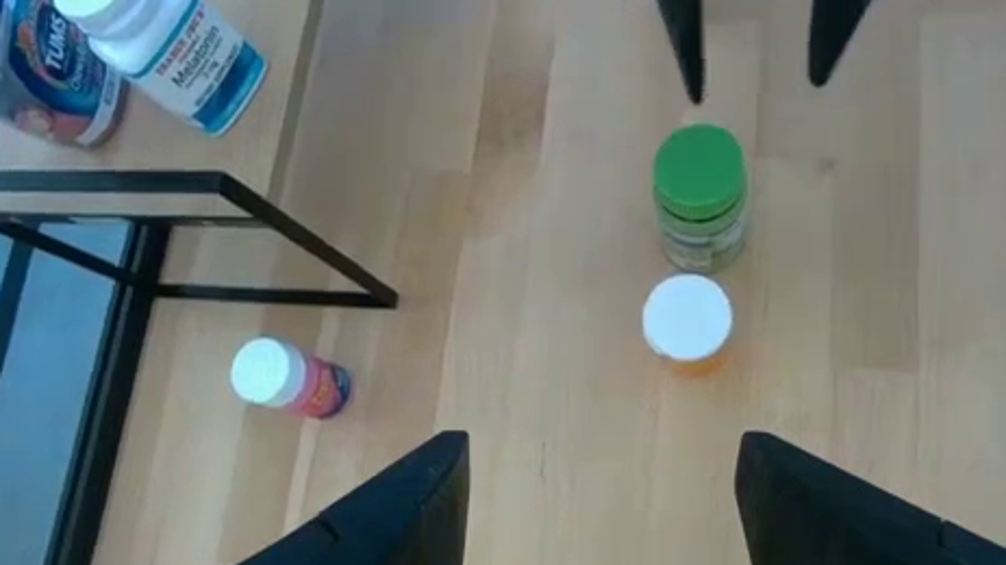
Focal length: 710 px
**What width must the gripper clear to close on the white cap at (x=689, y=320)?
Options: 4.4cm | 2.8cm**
4.4cm

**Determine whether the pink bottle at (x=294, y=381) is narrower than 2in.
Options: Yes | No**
Yes

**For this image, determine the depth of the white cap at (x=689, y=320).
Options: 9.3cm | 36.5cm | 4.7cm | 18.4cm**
36.5cm

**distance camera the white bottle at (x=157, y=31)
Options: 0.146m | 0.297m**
0.297m

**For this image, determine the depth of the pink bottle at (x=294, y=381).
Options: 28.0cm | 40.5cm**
40.5cm

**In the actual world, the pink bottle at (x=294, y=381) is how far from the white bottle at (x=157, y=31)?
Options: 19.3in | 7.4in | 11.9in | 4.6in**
7.4in

